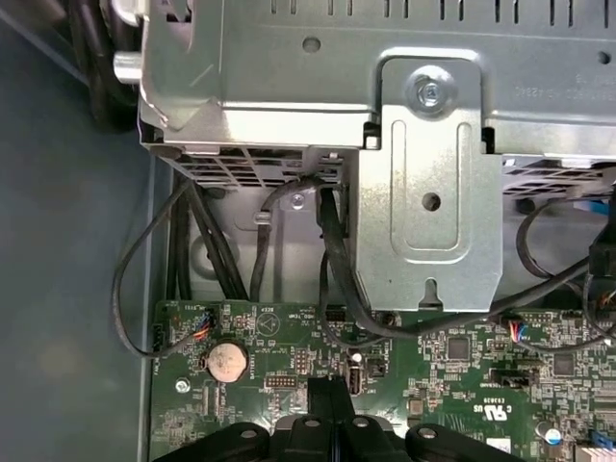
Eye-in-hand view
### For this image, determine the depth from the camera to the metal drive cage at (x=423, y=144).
approx. 0.125 m

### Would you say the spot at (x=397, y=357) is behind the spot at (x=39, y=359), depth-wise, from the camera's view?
yes

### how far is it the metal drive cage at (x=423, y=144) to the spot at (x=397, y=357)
approx. 0.123 m

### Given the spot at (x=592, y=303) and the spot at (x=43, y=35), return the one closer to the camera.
the spot at (x=43, y=35)

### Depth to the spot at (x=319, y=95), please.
approx. 0.126 m

